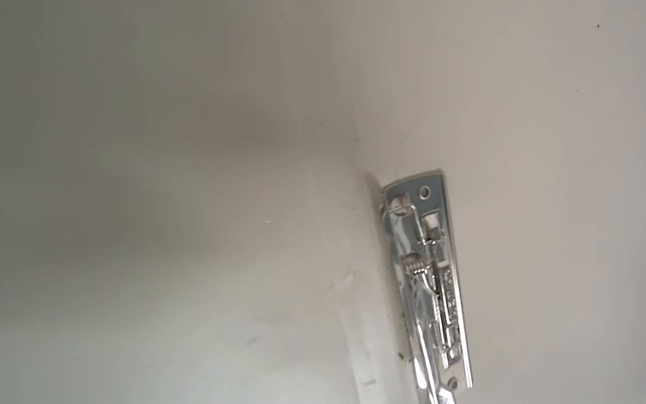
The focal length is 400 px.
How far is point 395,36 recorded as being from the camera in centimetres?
15.8

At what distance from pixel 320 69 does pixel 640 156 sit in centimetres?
20.8

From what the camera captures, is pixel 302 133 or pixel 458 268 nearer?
pixel 302 133

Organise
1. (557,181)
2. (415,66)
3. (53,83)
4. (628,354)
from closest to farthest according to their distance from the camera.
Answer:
(53,83), (415,66), (557,181), (628,354)

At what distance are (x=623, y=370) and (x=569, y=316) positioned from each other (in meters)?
0.072

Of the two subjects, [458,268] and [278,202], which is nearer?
[278,202]

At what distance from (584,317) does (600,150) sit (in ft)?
0.303

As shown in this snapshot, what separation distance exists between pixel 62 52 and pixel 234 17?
0.160 ft

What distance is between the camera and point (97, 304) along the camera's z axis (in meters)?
0.139

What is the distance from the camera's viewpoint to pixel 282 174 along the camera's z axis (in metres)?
0.151

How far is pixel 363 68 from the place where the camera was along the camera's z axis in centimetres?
15.6

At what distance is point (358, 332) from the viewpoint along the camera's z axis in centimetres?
16.5

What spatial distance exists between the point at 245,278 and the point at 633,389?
0.869 ft

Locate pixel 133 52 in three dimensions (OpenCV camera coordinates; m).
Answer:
(-0.056, -0.043, 0.136)

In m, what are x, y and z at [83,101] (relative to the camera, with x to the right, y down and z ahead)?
(-0.068, -0.028, 0.134)

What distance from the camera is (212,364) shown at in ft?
0.491

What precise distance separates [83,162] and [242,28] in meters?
0.062

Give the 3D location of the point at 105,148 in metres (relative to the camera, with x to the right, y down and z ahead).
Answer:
(-0.064, -0.015, 0.136)

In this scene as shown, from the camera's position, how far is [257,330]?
0.502ft

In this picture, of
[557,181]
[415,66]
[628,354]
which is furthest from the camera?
[628,354]

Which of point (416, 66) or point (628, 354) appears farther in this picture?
point (628, 354)

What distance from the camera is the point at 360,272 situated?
163 millimetres

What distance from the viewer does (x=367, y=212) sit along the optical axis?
0.162 metres
